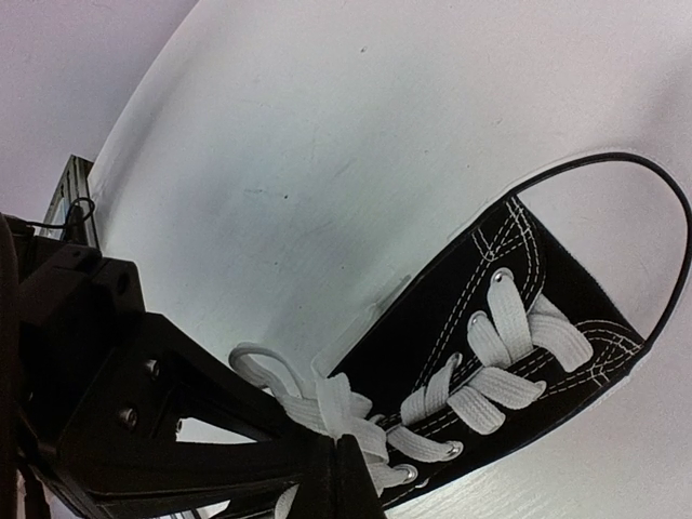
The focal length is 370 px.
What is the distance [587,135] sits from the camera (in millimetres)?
140

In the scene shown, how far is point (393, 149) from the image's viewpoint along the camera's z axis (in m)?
0.20

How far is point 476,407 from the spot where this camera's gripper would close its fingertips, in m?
0.04

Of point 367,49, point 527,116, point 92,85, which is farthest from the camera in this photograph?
point 92,85

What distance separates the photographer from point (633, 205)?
0.311 feet

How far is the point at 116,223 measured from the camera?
374mm

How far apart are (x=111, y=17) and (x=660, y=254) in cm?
57.7

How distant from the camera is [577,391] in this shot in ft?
0.33

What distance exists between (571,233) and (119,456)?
0.495ft

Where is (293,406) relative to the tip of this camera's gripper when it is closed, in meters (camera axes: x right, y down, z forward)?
(-0.017, -0.003, 0.023)

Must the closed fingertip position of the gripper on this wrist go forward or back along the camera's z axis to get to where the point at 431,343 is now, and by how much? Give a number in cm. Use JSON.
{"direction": "forward", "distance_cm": 4.3}

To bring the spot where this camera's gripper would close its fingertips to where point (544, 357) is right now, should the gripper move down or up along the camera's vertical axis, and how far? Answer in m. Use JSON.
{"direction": "up", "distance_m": 0.022}

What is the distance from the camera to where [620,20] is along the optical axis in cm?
13.1

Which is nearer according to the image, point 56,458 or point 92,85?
point 56,458

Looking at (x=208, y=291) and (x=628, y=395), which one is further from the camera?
(x=208, y=291)

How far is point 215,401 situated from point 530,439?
11.4cm

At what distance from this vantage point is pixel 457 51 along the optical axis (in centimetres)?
18.3

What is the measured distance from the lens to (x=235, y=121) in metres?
0.28

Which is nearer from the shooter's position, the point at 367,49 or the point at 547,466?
the point at 547,466

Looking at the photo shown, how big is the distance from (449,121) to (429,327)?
0.357 feet

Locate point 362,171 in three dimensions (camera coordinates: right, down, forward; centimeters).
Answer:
(1.4, -5.0, 20.4)

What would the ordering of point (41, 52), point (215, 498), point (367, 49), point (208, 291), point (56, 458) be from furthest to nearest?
point (41, 52), point (208, 291), point (367, 49), point (215, 498), point (56, 458)

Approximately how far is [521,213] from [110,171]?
0.48 meters

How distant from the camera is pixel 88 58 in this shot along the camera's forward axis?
0.38 m

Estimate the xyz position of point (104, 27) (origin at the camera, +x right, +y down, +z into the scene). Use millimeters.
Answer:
(-309, -308, 359)

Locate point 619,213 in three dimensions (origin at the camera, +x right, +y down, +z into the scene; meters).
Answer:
(0.092, -0.015, 0.097)

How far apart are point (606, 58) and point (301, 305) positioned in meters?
0.22
